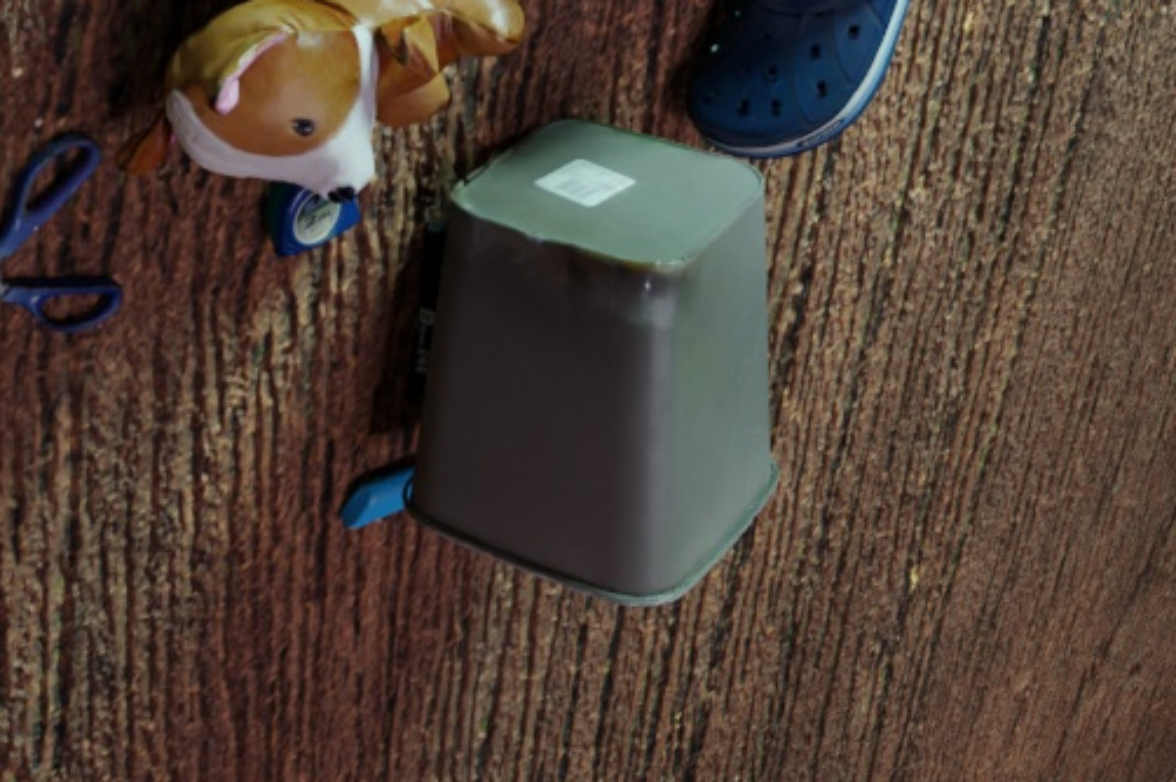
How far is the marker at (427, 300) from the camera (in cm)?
133.6
